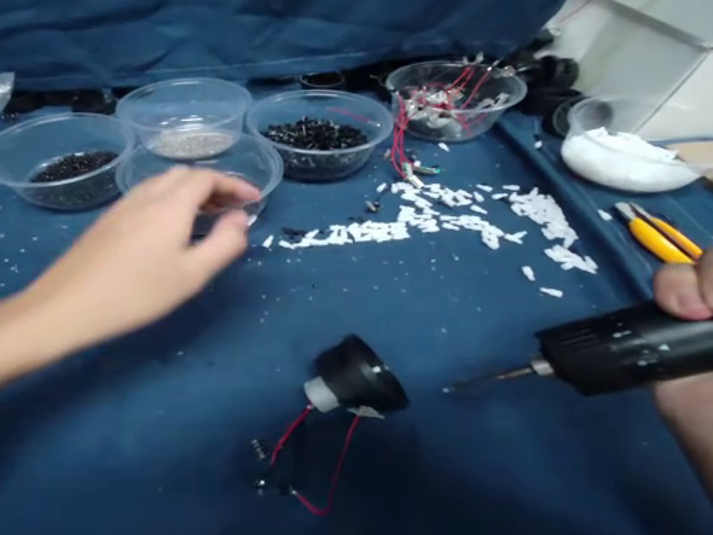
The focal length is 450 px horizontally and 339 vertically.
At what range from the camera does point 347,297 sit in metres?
0.359

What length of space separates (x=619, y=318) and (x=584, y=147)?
323 millimetres

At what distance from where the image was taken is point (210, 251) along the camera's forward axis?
0.208m

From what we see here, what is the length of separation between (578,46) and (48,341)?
26.40 inches

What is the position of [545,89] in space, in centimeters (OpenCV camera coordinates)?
(21.9, -27.9, 55.4)

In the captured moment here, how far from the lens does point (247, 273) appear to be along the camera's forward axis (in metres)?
0.357

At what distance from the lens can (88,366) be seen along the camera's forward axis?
293 millimetres

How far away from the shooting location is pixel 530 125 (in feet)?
1.724

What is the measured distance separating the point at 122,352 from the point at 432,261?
25.6 cm

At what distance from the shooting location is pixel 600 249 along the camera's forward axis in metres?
0.421

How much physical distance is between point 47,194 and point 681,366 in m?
0.445

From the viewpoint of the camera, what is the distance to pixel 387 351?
33.5 cm

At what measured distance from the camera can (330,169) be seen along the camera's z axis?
418 mm

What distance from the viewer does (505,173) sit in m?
0.483

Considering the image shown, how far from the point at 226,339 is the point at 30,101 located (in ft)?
1.608

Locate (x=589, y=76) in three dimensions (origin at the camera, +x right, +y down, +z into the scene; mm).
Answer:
(266, -296, 553)

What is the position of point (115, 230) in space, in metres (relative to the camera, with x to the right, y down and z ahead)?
(-0.112, -0.021, 0.191)

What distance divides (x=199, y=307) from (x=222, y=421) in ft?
0.325
